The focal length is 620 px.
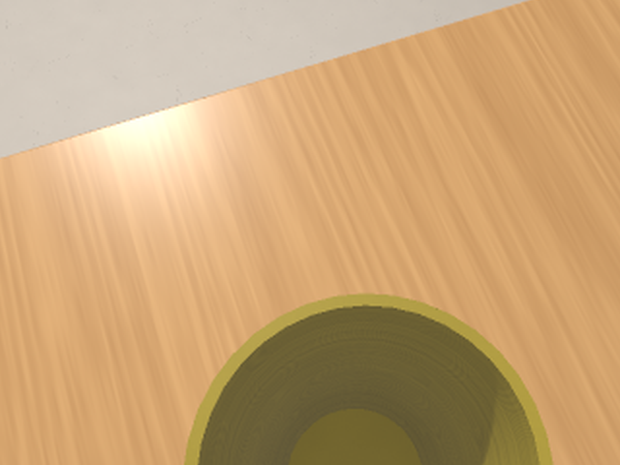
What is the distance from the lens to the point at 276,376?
0.167 metres

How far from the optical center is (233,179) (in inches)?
11.01

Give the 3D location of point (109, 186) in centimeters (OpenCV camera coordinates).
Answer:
(-8.7, -1.9, 28.0)

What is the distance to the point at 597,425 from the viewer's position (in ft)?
0.763

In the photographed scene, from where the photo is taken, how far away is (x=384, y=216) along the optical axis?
270 millimetres

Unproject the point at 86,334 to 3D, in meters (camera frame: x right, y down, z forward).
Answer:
(-0.089, 0.041, 0.255)

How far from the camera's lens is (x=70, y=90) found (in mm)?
1238

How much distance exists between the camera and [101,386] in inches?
9.70

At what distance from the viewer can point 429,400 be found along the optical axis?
0.618ft

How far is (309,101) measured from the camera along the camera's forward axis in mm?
294

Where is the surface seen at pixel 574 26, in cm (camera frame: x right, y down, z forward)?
(13.1, -10.2, 30.6)

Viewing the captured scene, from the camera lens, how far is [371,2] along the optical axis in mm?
1298
